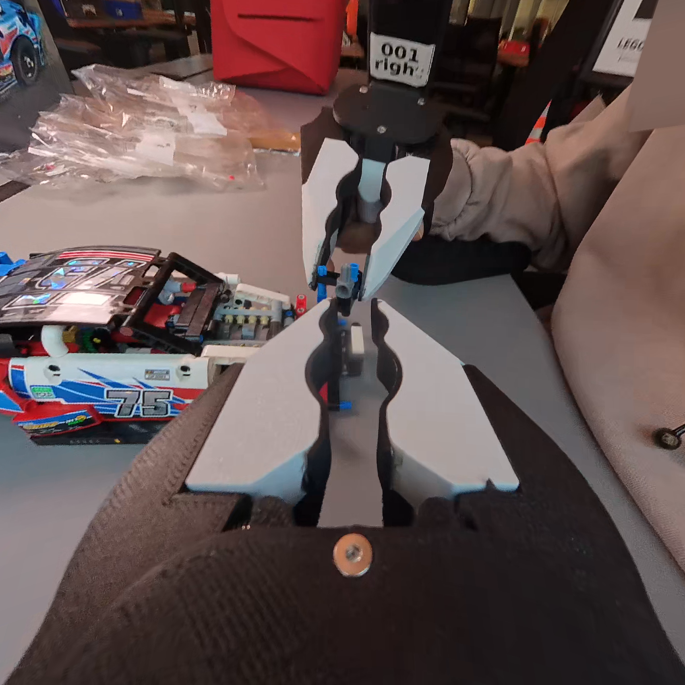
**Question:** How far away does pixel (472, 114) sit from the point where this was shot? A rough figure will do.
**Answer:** 0.83 m

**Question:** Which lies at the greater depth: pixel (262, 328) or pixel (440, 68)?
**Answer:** pixel (440, 68)

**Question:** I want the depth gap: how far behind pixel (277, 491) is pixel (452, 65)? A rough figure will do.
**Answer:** 3.19 m

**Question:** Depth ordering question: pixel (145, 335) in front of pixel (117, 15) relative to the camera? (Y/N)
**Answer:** Y

